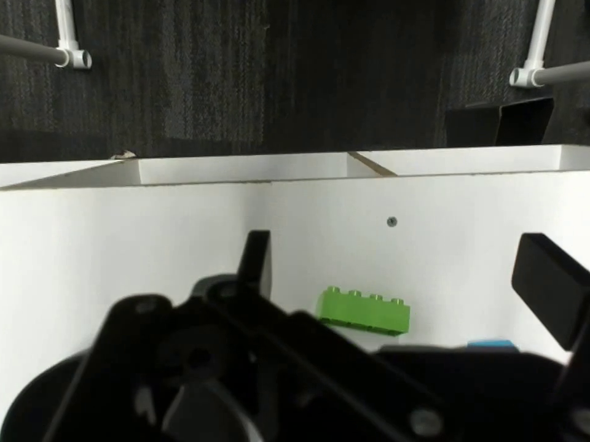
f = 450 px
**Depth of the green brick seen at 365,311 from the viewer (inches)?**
12.4 in

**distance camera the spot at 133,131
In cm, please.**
114.1 cm

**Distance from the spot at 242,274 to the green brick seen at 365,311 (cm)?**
20.4 cm

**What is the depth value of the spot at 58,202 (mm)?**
334 mm

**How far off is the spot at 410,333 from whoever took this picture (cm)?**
34.1 cm

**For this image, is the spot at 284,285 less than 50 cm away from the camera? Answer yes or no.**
yes

